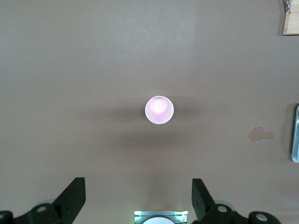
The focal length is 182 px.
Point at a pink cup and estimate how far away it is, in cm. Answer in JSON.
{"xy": [159, 110], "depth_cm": 56.2}
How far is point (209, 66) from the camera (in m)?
0.532
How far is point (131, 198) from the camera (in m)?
0.649
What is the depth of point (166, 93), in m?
0.551
